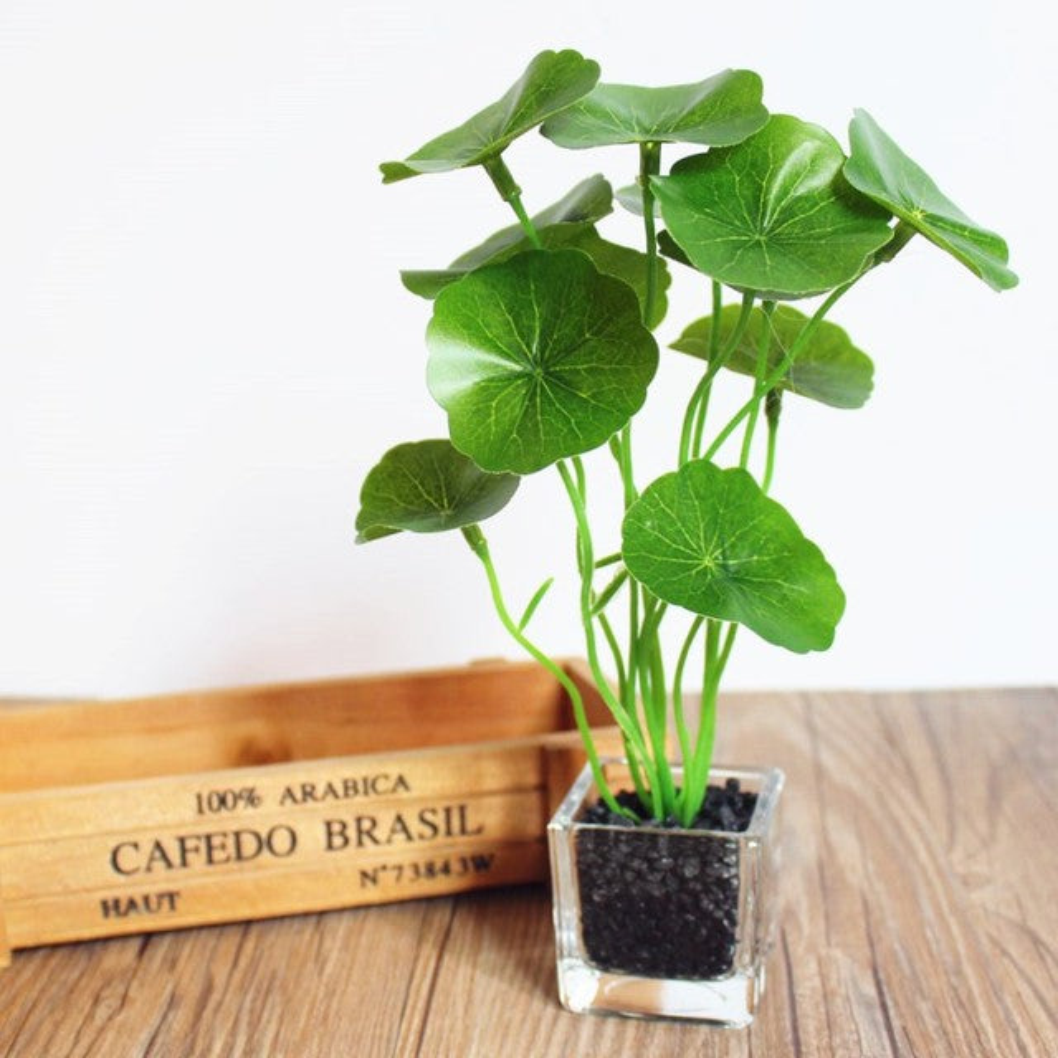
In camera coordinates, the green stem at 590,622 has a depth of 0.689 meters.
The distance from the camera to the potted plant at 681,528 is 0.650 meters.
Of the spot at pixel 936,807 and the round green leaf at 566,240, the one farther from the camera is the spot at pixel 936,807.
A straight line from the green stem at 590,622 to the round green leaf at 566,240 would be 0.113 meters long.
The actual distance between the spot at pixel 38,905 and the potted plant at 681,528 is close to 0.261 meters.
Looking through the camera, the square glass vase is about 0.698 meters away.
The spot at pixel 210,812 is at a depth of 0.756 meters.
